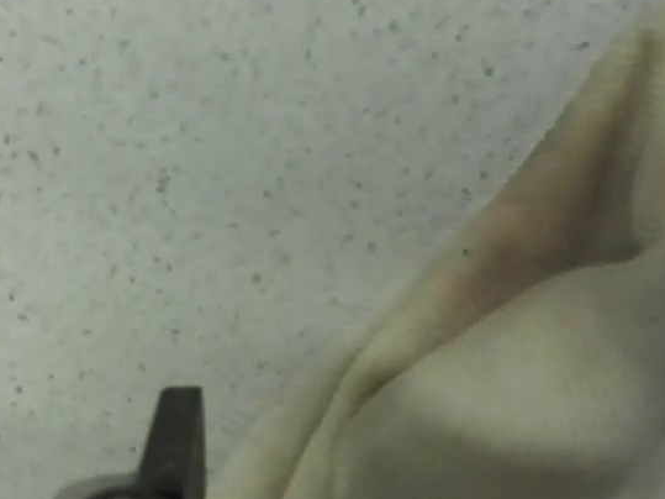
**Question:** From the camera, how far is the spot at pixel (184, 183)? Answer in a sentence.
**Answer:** Along the camera's viewing axis, the spot at pixel (184, 183) is 22.1 cm out.

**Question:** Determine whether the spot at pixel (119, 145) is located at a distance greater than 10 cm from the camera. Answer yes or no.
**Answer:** yes

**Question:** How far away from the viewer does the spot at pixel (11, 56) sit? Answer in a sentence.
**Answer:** The distance from the camera to the spot at pixel (11, 56) is 21.2 cm.

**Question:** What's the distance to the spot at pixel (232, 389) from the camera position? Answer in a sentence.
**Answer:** The spot at pixel (232, 389) is at a depth of 25.0 cm.

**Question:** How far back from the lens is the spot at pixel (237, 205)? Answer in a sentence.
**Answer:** From the viewpoint of this photo, the spot at pixel (237, 205) is 22.4 cm away.

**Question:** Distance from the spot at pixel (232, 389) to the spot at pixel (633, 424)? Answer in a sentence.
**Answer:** Taking depth into account, the spot at pixel (633, 424) and the spot at pixel (232, 389) are 11.0 cm apart.

